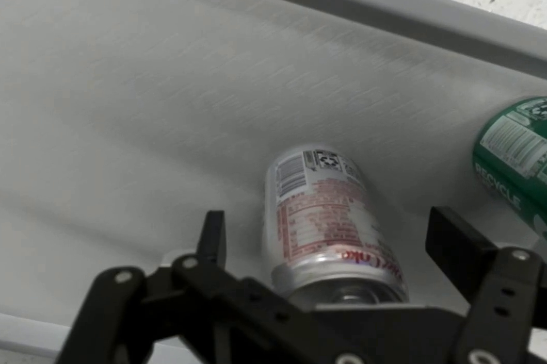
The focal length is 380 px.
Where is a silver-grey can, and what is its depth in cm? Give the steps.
Location: (321, 212)
Edges: (264, 243), (374, 220)
Apparent span = √((374 - 264)² + (243 - 220)²) = 112 px
Real span ≈ 4.8 cm
Depth = focal length × real span / apparent span = 380 × 4.8 / 112 = 16.3 cm
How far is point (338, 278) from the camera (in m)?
0.133
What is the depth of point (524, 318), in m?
0.080
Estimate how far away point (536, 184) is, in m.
0.159
